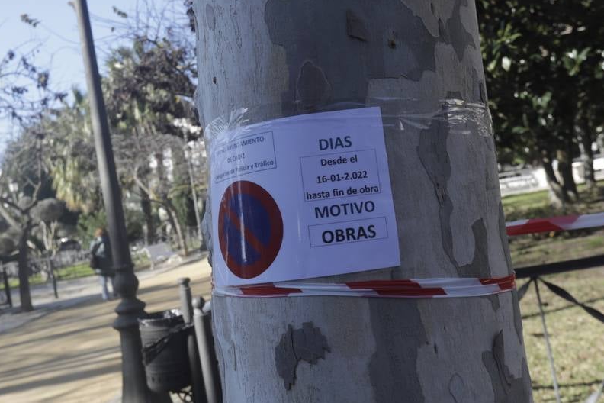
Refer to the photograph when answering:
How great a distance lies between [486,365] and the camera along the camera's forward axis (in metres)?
1.11

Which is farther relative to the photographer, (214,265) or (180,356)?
(180,356)

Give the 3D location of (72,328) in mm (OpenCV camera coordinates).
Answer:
(-4408, 2436, 13656)

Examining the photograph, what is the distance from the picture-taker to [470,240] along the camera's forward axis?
3.68 feet

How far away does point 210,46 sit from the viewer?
119 cm

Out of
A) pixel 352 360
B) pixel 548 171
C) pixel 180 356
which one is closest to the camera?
pixel 352 360

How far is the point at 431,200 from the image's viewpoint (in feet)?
3.57

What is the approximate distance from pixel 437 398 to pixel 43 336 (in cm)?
1339

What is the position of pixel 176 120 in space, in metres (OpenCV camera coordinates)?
(-3.94, -2.53, 22.50)

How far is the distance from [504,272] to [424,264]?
0.18 m

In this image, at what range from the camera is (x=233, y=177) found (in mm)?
1141

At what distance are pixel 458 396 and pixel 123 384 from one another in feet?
16.9

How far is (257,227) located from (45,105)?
1597 cm

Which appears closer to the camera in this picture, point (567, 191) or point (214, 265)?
point (214, 265)

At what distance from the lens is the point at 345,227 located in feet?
3.50

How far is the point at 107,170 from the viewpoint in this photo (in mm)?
6166

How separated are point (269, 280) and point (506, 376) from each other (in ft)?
1.30

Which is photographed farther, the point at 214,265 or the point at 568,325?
the point at 568,325

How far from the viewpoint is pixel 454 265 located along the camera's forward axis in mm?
1093

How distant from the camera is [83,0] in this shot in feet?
20.4

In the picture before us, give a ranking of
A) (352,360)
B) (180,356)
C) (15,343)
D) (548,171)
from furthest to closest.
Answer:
(548,171), (15,343), (180,356), (352,360)

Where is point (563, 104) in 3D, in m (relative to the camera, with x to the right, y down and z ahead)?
(3.57, -1.34, 10.19)

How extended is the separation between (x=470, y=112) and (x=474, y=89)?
0.04 m
